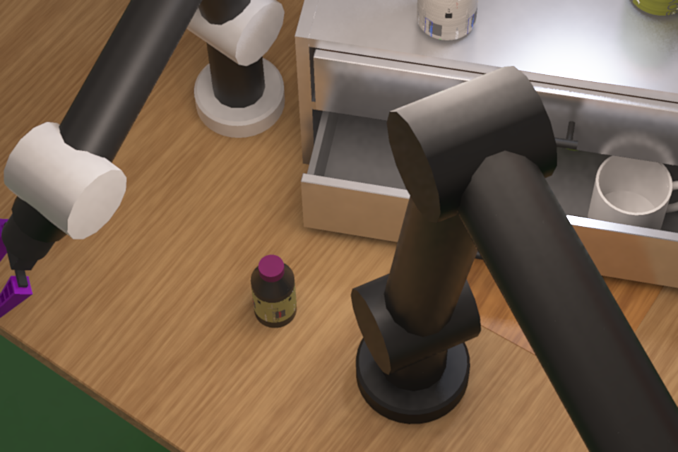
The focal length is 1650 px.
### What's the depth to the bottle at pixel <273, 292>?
1.94m, roughly.

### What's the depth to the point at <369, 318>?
1.81m, roughly.

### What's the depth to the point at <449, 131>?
1.36m, roughly.

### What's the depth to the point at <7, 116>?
2.17m, roughly.

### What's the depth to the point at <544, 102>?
1.89m, roughly.

